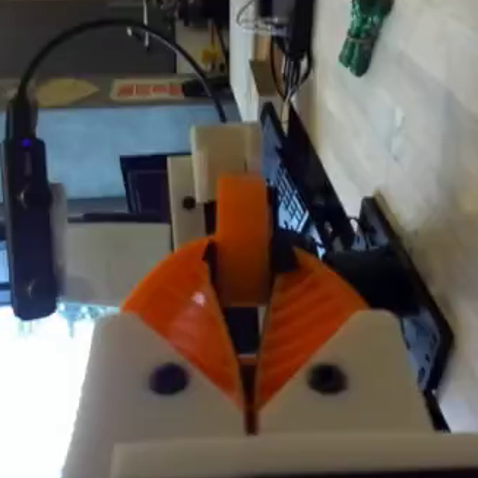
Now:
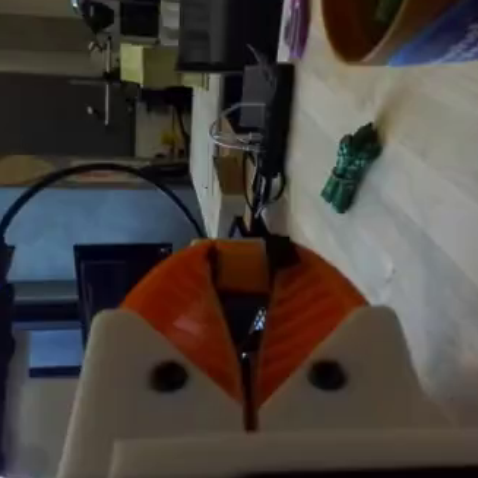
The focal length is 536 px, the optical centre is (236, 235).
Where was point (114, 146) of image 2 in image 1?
[156, 65]
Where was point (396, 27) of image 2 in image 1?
out of view
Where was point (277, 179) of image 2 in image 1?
[304, 61]
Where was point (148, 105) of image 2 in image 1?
[187, 22]
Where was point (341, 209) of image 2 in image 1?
[358, 72]
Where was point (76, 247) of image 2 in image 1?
[122, 159]
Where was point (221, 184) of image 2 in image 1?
[257, 86]
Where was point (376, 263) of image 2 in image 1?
[388, 117]
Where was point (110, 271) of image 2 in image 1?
[156, 179]
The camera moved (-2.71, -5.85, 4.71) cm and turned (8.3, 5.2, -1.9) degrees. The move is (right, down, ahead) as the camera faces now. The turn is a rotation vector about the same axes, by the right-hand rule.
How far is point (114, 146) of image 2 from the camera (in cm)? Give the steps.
Match in image 1: (156, 65)
Lens distortion: small
Without the rotation = (156, 65) rotated by (-8.3, -5.2, 1.9) degrees = (113, 142)
Disparity in y = 142 - 146 = -4 px, too small to triangulate
Depth by eye ≈ 496.7 cm
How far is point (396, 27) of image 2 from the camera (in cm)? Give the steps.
Match in image 1: out of view, so can't triangulate
Depth by eye ≈ 25.1 cm
